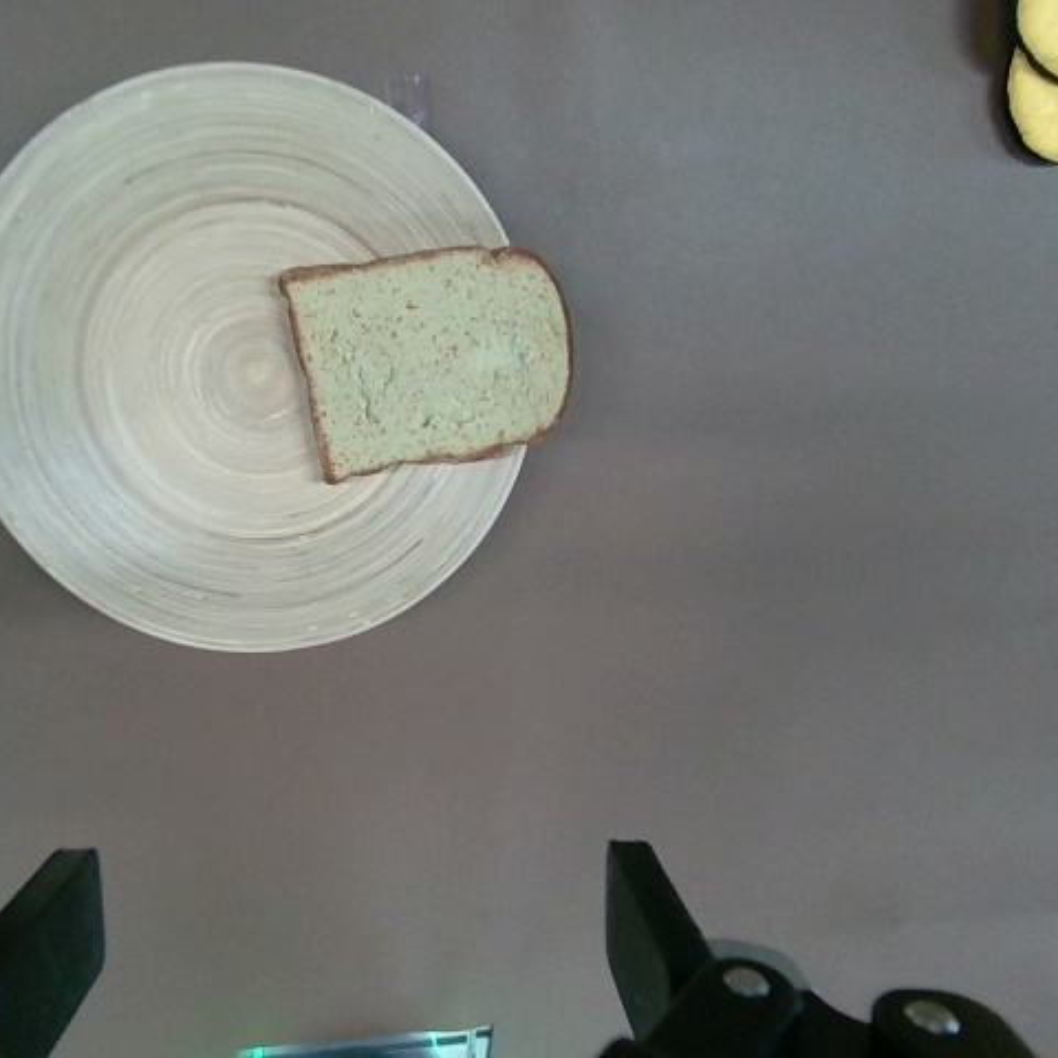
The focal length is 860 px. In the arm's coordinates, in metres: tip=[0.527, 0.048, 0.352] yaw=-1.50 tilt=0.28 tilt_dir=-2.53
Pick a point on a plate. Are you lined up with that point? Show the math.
Plate: at (144, 375)
Where the gripper would land: (303, 456)
Gap right in the image ≈ -0.084 m
Gap up in the image ≈ 0.050 m
Image right, in the arm's axes = (cos(yaw), sin(yaw)) = (cos(-1.50), sin(-1.50)) = (0.071, -0.997)
Image up, in the arm's axes = (-sin(yaw), cos(yaw)) = (0.997, 0.071)
Move = gap right · image right + gap up · image up = -0.084 · (0.071, -0.997) + 0.050 · (0.997, 0.071) = (0.044, 0.087) m
Goal = tip + move = (0.527, 0.048) + (0.044, 0.087) = (0.571, 0.135) m
Length of the move = √(0.044² + 0.087²) = 0.097 m
Lined up (within 0.02 m)? 0.097 ≥ 0.02, so no
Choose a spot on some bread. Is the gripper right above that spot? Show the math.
Bread: at (433, 360)
Where the gripper would land: (303, 456)
Gap right in the image ≈ 0.069 m
Gap up in the image ≈ 0.056 m
Image right, in the arm's axes = (cos(yaw), sin(yaw)) = (cos(-1.50), sin(-1.50)) = (0.071, -0.997)
Image up, in the arm's axes = (-sin(yaw), cos(yaw)) = (0.997, 0.071)
Move = gap right · image right + gap up · image up = 0.069 · (0.071, -0.997) + 0.056 · (0.997, 0.071) = (0.061, -0.065) m
Goal = tip + move = (0.527, 0.048) + (0.061, -0.065) = (0.588, -0.017) m
Length of the move = √(0.061² + (-0.065)²) = 0.089 m
Lined up (within 0.02 m)? 0.089 ≥ 0.02, so no
